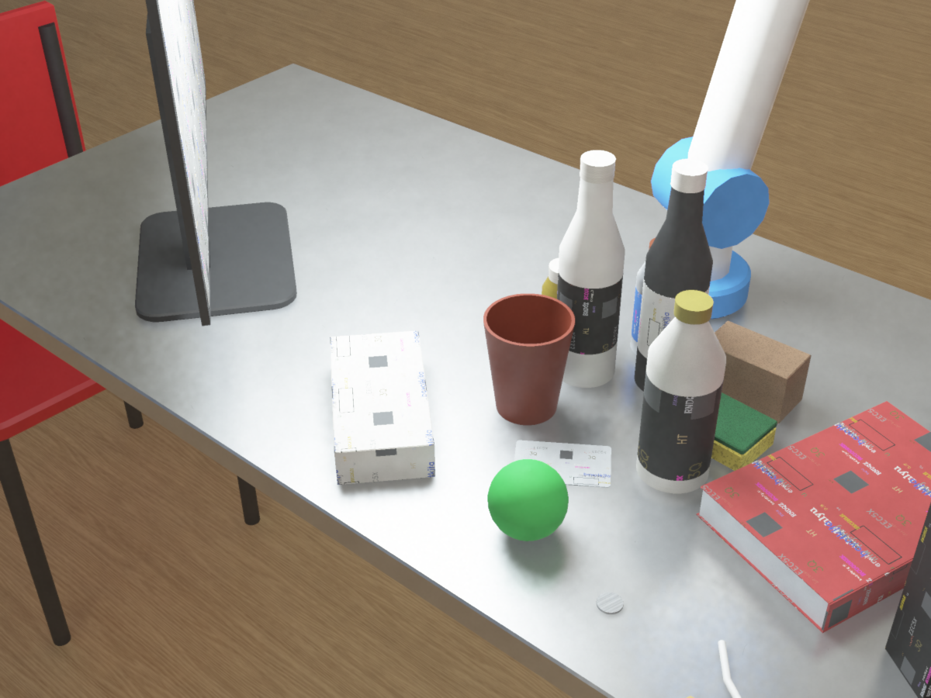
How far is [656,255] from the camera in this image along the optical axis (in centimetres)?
105.0

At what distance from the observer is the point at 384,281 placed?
4.235 feet

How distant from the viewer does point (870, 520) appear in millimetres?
946

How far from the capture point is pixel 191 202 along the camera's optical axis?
0.994 m

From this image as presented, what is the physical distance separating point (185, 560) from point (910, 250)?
184.9 cm

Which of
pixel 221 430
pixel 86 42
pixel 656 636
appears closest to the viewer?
pixel 656 636

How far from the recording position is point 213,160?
152.4cm

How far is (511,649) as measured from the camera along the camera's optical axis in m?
0.909

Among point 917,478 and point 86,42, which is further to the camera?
point 86,42

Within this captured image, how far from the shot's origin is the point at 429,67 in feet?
12.243

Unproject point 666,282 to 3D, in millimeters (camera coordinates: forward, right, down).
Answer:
(1049, 179, -59)

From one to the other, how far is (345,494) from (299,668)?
3.045 ft

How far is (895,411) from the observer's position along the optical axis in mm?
1055

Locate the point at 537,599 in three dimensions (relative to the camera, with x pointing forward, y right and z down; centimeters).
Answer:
(92.5, 5.6, 19.6)

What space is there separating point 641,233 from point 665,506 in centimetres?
45.2

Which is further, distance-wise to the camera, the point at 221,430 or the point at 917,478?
the point at 221,430

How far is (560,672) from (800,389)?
38.8 cm
